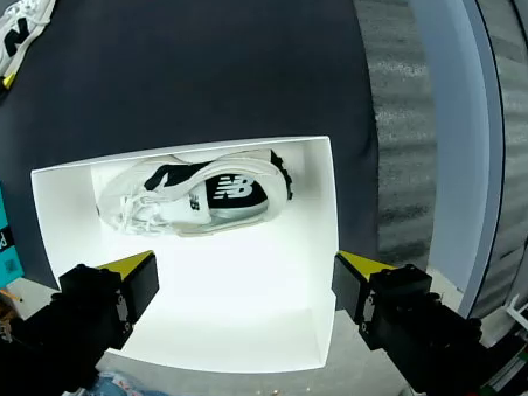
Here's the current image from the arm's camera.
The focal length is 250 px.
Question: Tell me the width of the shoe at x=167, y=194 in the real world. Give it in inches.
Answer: 3.4in

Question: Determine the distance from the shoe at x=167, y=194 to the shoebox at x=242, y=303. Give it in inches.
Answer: 9.4in

